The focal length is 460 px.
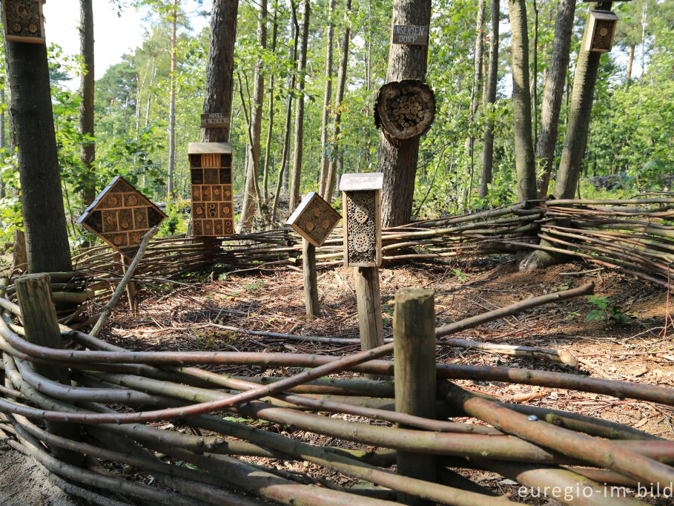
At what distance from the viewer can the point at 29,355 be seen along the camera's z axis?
211 centimetres

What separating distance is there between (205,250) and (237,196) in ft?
47.9

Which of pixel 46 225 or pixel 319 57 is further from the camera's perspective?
pixel 319 57

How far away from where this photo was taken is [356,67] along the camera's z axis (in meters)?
21.7

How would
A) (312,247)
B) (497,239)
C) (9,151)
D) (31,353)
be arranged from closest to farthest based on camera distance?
(31,353), (312,247), (497,239), (9,151)

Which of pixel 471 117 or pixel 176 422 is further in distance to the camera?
pixel 471 117

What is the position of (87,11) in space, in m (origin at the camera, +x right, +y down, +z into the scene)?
(-3.49, -3.38, 6.48)

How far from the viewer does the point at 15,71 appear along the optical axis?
276 centimetres

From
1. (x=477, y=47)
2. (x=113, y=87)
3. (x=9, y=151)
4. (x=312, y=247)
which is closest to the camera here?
(x=312, y=247)

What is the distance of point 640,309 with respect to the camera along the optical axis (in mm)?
3358

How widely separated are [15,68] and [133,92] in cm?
3360

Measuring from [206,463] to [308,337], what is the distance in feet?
4.86

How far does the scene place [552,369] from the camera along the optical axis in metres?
2.70

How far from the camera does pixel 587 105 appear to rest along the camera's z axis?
4341 millimetres

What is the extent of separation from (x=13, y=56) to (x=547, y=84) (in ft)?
19.1

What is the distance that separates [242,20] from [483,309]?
10.7 meters

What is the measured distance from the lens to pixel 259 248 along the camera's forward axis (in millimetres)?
5319

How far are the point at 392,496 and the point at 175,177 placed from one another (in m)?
27.4

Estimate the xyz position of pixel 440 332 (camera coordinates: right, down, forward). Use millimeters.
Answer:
(366, 278, 1638)

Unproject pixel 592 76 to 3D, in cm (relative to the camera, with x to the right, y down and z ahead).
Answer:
(235, -162, 429)

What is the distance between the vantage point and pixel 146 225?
13.0 feet

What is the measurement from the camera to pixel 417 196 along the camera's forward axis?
9.96 meters

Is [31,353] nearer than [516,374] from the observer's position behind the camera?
No
